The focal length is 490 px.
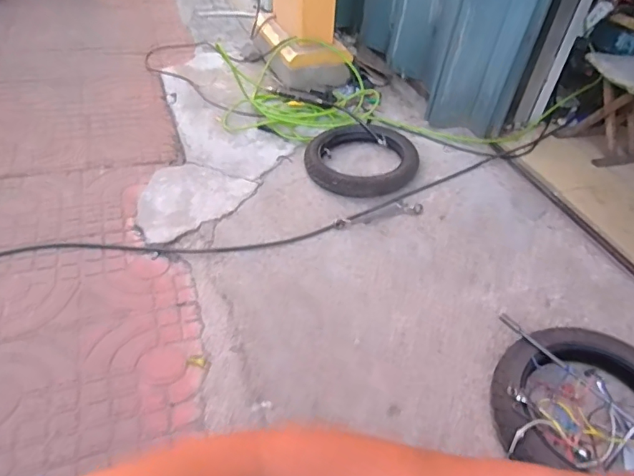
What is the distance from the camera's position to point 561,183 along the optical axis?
1.437 meters

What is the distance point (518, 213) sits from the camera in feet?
4.340

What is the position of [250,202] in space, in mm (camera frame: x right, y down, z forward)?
(-182, -99, 1369)

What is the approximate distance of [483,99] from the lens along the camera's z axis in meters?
1.553

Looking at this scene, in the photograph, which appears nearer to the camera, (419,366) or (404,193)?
(419,366)

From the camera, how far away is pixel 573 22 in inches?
58.82

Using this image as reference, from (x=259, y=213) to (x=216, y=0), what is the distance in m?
1.819

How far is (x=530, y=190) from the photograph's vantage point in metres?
1.403

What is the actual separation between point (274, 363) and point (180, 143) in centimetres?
88.9

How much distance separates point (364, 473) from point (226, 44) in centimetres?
229.5

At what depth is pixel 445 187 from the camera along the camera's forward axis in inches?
55.00

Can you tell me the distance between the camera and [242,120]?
1.698 m

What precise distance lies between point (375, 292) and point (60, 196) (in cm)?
88.2

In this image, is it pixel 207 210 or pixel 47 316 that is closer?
pixel 47 316

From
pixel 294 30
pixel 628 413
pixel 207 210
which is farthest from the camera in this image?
pixel 294 30

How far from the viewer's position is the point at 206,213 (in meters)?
1.312

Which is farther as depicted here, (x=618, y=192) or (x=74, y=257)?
(x=618, y=192)

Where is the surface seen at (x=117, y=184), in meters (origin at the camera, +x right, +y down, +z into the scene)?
(-0.563, -0.151, 1.426)

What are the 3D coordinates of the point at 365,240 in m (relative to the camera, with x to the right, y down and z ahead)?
(0.128, 0.007, 1.254)

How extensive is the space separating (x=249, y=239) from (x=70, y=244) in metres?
0.431

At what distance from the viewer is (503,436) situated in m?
0.831

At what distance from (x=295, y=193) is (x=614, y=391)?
0.919m

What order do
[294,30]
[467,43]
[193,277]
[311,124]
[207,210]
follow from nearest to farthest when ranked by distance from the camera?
[193,277], [207,210], [467,43], [311,124], [294,30]
